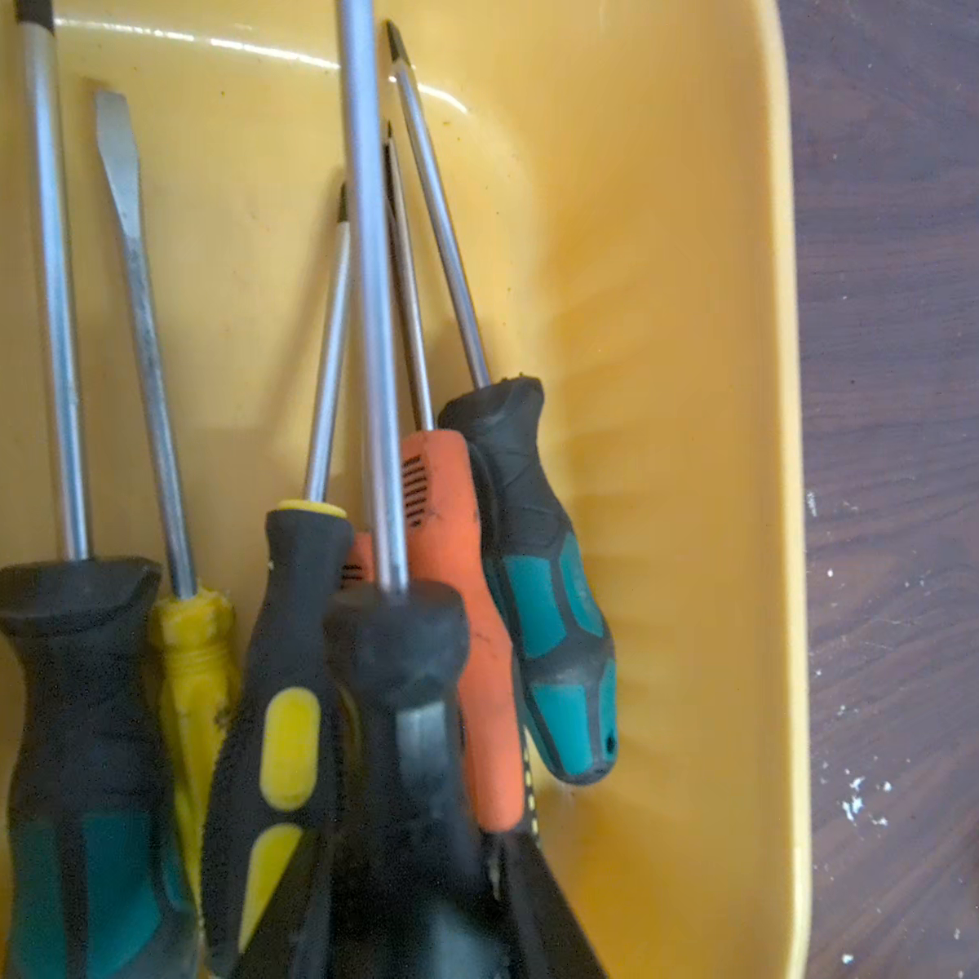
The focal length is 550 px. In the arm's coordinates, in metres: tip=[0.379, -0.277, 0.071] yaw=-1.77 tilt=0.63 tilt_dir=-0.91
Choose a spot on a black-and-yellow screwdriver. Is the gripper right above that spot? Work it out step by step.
Black-and-yellow screwdriver: at (276, 777)
Spot straight below the gripper: (415, 839)
Error right in the image ≈ -0.022 m
Error up in the image ≈ 0.010 m
Image right, in the arm's axes = (cos(yaw), sin(yaw)) = (cos(-1.77), sin(-1.77)) = (-0.198, -0.980)
Image up, in the arm's axes = (-sin(yaw), cos(yaw)) = (0.980, -0.198)
Move = error right × image right + error up × image up = -0.022 × (-0.198, -0.980) + 0.010 × (0.980, -0.198) = (0.014, 0.020) m
Goal = tip + move = (0.379, -0.277) + (0.014, 0.020) = (0.393, -0.257) m
Distance to move = √(0.014² + 0.020²) = 0.024 m
Lined up (within 0.02 m)? 0.024 ≥ 0.02, so no
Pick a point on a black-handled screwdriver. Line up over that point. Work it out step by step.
Black-handled screwdriver: at (101, 899)
Spot straight below the gripper: (415, 839)
Error right in the image ≈ -0.050 m
Error up in the image ≈ -0.010 m
Image right, in the arm's axes = (cos(yaw), sin(yaw)) = (cos(-1.77), sin(-1.77)) = (-0.198, -0.980)
Image up, in the arm's axes = (-sin(yaw), cos(yaw)) = (0.980, -0.198)
Move = error right × image right + error up × image up = -0.050 × (-0.198, -0.980) + (-0.010) × (0.980, -0.198) = (0.000, 0.051) m
Goal = tip + move = (0.379, -0.277) + (0.000, 0.051) = (0.379, -0.226) m
Distance to move = √(0.000² + 0.051²) = 0.051 m
Lined up before moving (within 0.02 m)? 0.051 ≥ 0.02, so no
